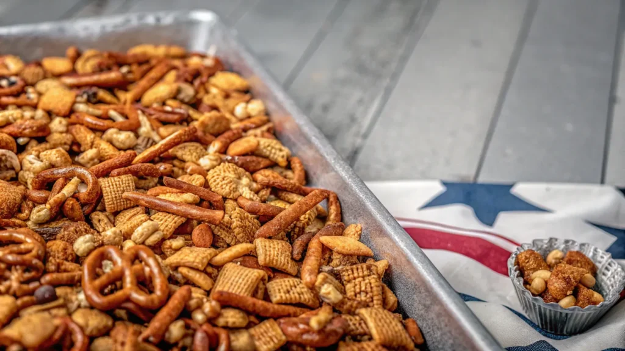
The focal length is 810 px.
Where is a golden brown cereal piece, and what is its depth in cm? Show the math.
Position in the image: (386, 328)
Endpoints: (361, 308), (412, 349)
Size in the image = √((412 - 361)² + (349 - 308)²) = 65 px
Actual size ≈ 3.0 cm
Distance = focal length · actual size / size in the image = 810 · 3.0 / 65 = 37.4 cm
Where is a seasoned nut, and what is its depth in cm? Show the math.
Position in the image: (93, 322)
Endpoints: (72, 314), (111, 328)
Size in the image = √((111 - 72)² + (328 - 314)²) = 41 px
Actual size ≈ 1.9 cm
Distance = focal length · actual size / size in the image = 810 · 1.9 / 41 = 37.5 cm
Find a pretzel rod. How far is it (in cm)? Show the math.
Position in the image: (176, 207)
Endpoints: (123, 195), (222, 219)
Size in the image = √((222 - 123)² + (219 - 195)²) = 102 px
Actual size ≈ 5.2 cm
Distance = focal length · actual size / size in the image = 810 · 5.2 / 102 = 41.3 cm
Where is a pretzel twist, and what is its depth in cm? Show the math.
Position in the image: (126, 278)
Endpoints: (82, 274), (166, 282)
Size in the image = √((166 - 82)² + (282 - 274)²) = 84 px
Actual size ≈ 3.8 cm
Distance = focal length · actual size / size in the image = 810 · 3.8 / 84 = 36.6 cm
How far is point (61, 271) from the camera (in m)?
0.375
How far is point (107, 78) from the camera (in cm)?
52.7
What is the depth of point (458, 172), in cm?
59.3
